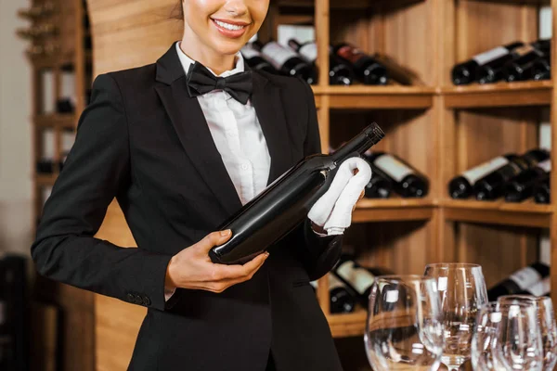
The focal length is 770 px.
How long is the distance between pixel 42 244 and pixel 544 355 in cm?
77

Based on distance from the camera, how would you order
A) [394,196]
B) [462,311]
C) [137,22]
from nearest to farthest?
[462,311]
[137,22]
[394,196]

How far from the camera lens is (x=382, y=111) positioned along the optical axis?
301 centimetres

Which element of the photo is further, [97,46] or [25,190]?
[25,190]

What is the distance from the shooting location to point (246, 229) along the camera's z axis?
1.10 m

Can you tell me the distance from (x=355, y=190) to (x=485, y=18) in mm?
1967

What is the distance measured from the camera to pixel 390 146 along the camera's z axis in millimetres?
2984

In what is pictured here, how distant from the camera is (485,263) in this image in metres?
2.91

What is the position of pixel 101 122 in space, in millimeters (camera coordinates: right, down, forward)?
(-287, -102, 1250)

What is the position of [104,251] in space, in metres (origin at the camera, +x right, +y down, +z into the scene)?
(-0.27, 0.10, 1.20)

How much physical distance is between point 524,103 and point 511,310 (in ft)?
5.57

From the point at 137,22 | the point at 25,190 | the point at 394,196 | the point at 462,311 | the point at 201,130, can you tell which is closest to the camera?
the point at 462,311

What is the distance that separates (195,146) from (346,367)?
6.52ft

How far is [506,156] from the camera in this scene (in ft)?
8.91

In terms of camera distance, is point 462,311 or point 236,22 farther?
point 236,22

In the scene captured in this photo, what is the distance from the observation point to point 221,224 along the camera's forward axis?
1.12 m

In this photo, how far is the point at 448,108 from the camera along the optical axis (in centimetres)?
273

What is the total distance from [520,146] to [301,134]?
171cm

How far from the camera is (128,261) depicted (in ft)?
3.85

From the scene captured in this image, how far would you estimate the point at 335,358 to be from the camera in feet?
4.48

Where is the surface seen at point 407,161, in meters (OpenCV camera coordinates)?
(0.48, -0.09, 2.89)

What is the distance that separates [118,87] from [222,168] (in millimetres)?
217

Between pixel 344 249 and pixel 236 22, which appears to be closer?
pixel 236 22
